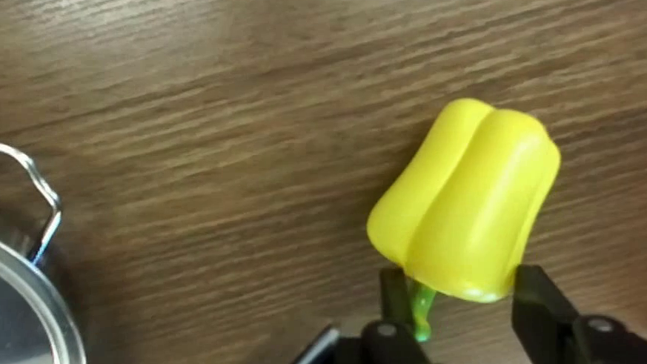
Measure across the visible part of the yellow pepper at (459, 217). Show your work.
Physical size: about 4.6 cm
Opposite edges: (400, 175), (521, 260)
Apparent size = sqrt((521 - 400)^2 + (260 - 175)^2) = 148 px
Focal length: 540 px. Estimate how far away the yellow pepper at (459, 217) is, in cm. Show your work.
Distance = focal length * physical size / apparent size = 540 * 4.6 / 148 = 16.8 cm
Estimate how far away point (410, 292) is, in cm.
18.3
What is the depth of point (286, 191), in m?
0.19
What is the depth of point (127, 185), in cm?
18.5
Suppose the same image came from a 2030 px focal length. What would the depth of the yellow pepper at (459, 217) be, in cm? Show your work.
Distance = focal length * physical size / apparent size = 2030 * 4.6 / 148 = 63.1 cm
